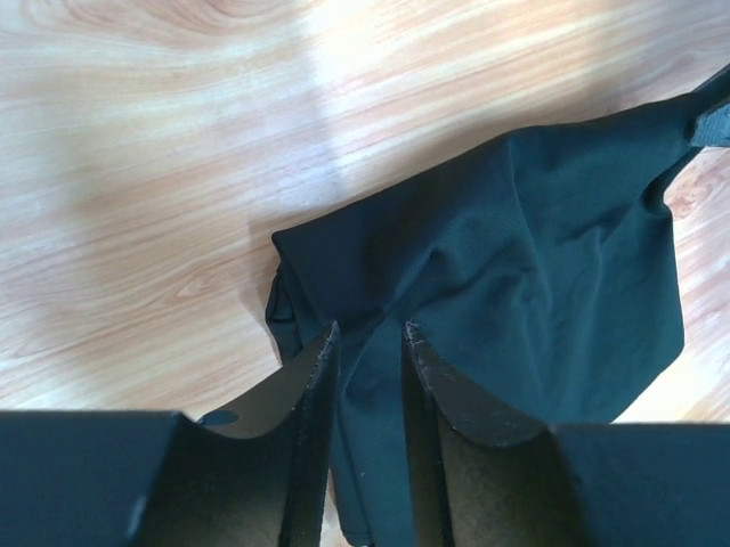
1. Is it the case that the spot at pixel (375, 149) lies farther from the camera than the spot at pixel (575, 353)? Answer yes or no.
no
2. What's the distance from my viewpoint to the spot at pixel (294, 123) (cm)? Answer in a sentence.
It's 17.0 centimeters away.
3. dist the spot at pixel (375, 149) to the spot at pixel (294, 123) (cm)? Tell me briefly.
Estimated: 3.6 centimeters.
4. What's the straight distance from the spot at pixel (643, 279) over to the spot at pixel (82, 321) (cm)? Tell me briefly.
Straight line: 27.7 centimeters.
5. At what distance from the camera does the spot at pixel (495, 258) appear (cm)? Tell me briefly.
Maybe 20.2 centimeters.
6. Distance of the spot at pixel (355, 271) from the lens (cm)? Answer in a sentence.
I'd estimate 18.0 centimeters.
